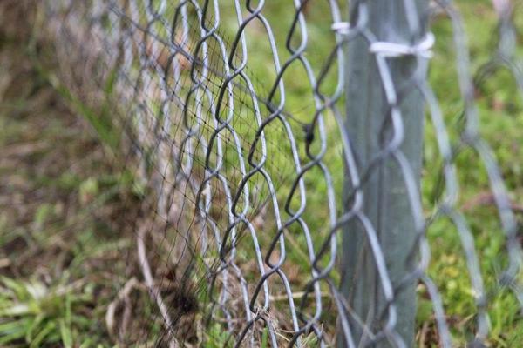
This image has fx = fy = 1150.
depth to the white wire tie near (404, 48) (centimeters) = 85.3
